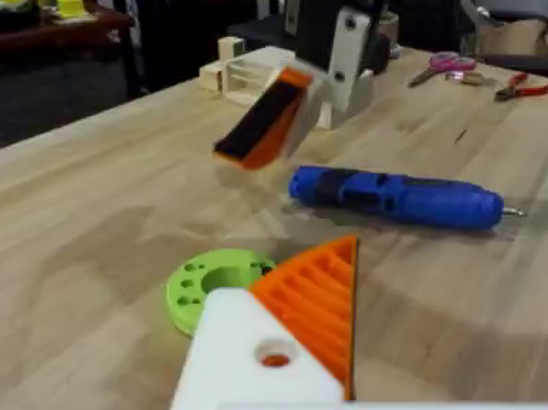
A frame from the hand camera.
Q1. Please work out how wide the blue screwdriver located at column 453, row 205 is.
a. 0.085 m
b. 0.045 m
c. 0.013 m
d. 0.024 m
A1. b.

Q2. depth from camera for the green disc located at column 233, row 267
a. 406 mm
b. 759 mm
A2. a.

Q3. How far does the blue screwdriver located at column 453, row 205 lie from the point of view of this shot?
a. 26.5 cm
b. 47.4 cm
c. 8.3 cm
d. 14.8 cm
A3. b.

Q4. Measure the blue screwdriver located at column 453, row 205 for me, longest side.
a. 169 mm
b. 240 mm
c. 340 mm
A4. b.

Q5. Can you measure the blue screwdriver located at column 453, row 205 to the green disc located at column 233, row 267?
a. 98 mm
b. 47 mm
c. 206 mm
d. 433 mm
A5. c.

